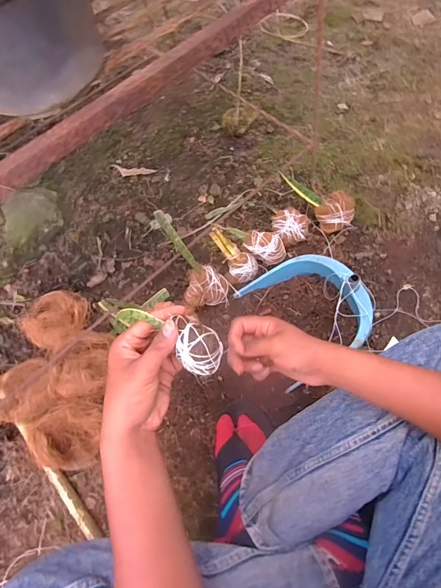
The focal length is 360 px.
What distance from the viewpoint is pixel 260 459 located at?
567 millimetres

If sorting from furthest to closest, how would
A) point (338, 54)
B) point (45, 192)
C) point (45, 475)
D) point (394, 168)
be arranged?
point (338, 54)
point (45, 192)
point (394, 168)
point (45, 475)

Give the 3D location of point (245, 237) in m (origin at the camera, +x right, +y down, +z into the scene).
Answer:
(0.060, -0.129, 0.788)

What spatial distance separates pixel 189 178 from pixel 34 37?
673 mm

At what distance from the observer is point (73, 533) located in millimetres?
682

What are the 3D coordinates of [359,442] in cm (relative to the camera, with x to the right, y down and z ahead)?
(18.8, 19.8, 47.5)

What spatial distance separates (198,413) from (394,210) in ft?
2.253

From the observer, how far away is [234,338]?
1.462 feet

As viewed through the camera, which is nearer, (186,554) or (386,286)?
(186,554)

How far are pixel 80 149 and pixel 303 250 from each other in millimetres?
769

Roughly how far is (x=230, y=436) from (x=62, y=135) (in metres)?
0.529

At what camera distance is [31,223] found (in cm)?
97.8

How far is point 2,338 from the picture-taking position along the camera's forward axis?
89.8 cm

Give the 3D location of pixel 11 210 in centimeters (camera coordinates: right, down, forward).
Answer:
(-54.8, -22.6, 99.2)

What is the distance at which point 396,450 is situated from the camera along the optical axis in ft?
1.503

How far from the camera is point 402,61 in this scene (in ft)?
3.575

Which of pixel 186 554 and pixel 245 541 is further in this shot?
pixel 245 541

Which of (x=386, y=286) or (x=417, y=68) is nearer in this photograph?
(x=386, y=286)

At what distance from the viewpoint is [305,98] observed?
108.3 centimetres

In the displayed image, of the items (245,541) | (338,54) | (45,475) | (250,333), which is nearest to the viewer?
(250,333)

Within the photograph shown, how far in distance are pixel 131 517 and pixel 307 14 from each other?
65.41 inches

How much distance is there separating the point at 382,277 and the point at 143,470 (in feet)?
2.179

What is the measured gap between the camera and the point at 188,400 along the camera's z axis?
745 millimetres
